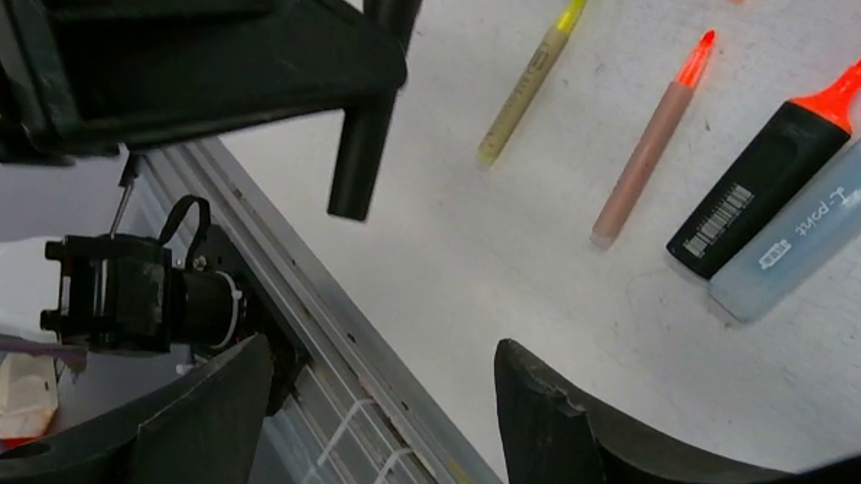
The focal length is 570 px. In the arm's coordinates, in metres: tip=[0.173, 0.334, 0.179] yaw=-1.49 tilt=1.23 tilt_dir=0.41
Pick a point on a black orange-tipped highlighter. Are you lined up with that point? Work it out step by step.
Black orange-tipped highlighter: pixel (766, 174)
Going straight down, the gripper lands at: (626, 379)
Offset right in the picture ≈ 0.069 m
Offset up in the picture ≈ 0.078 m
Picture right, in the arm's axes = (cos(yaw), sin(yaw)) = (cos(-1.49), sin(-1.49)) = (0.081, -0.997)
Picture up, in the arm's axes = (-sin(yaw), cos(yaw)) = (0.997, 0.081)
Move = offset right · picture right + offset up · picture up = 0.069 · (0.081, -0.997) + 0.078 · (0.997, 0.081) = (0.083, -0.062) m
Goal = tip + move = (0.173, 0.334) + (0.083, -0.062) = (0.256, 0.272) m
Distance to move = √(0.083² + (-0.062)²) = 0.104 m
Lined up (within 0.02 m)? 0.104 ≥ 0.02, so no
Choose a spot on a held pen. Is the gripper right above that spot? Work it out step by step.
Held pen: pixel (357, 163)
Going straight down, the gripper lands at: (626, 379)
Offset right in the picture ≈ -0.002 m
Offset up in the picture ≈ 0.051 m
Picture right, in the arm's axes = (cos(yaw), sin(yaw)) = (cos(-1.49), sin(-1.49)) = (0.081, -0.997)
Picture up, in the arm's axes = (-sin(yaw), cos(yaw)) = (0.997, 0.081)
Move = offset right · picture right + offset up · picture up = -0.002 · (0.081, -0.997) + 0.051 · (0.997, 0.081) = (0.051, 0.006) m
Goal = tip + move = (0.173, 0.334) + (0.051, 0.006) = (0.224, 0.340) m
Distance to move = √(0.051² + 0.006²) = 0.051 m
Lined up (within 0.02 m)? 0.051 ≥ 0.02, so no
